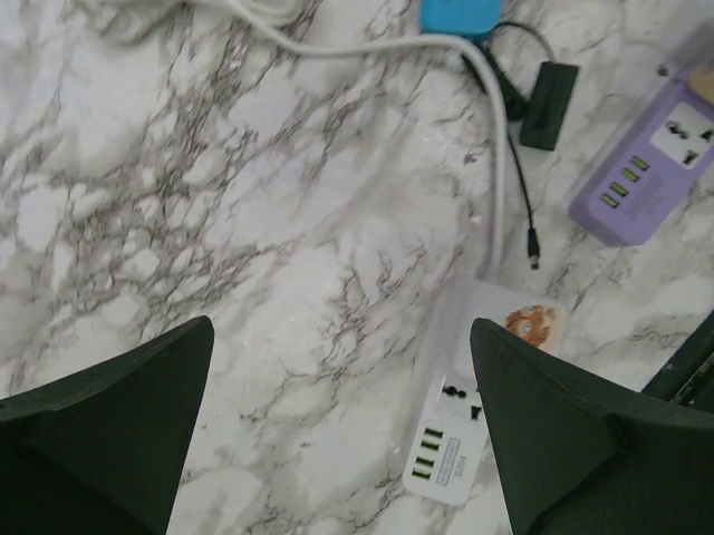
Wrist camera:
### From the camera's view, to sweep the white power strip near column 452, row 431 away from the gripper, do you sweep to the right?
yes

### Would the purple power strip near column 653, row 167 appear on the left or right if this photo were shown mirrored?
left

### After the wrist spins the camera half a turn around its viewing axis, where would the purple power strip near column 653, row 167 be relative to the white power strip near column 452, row 431: right or left?
left

